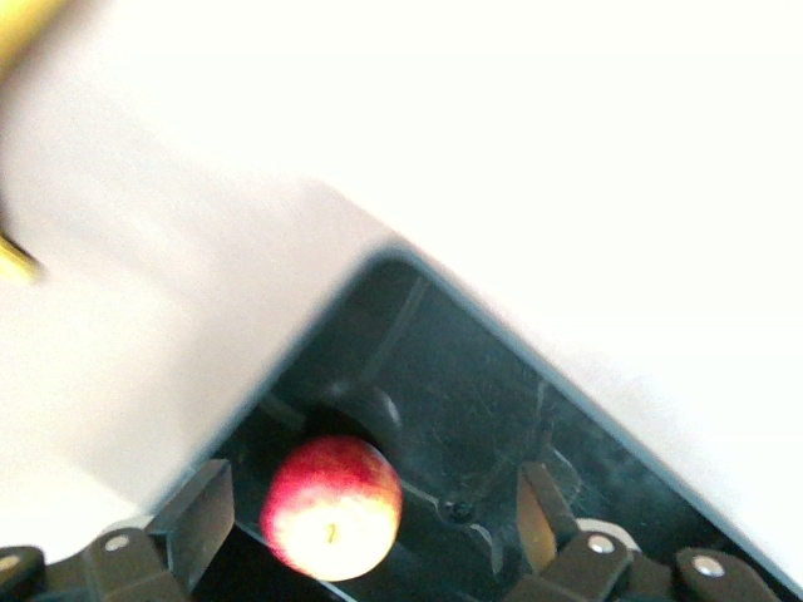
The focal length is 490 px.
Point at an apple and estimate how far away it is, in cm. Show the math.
Pixel: (330, 517)
Endpoints: (273, 482), (396, 532)
Span in pixels = sqrt((396 - 273)^2 + (532 - 482)^2) = 133 px
Actual span: about 7.0 cm
Depth = focal length * actual span / span in pixels = 490 * 7.0 / 133 = 25.8 cm
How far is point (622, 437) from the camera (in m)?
0.300
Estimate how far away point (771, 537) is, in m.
0.319
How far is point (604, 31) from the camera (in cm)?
23.9
